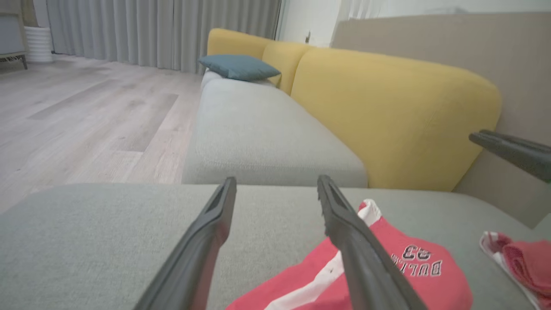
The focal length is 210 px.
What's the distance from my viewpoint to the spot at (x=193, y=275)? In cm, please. About 5.9 centimetres.
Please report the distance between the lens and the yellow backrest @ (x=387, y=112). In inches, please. About 26.7 inches.
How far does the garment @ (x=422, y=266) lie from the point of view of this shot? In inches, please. About 9.7 inches.
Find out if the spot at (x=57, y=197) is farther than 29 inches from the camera No.
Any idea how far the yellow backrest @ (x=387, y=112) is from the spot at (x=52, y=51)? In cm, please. About 413.5 centimetres.
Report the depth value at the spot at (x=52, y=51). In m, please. About 2.647 metres.
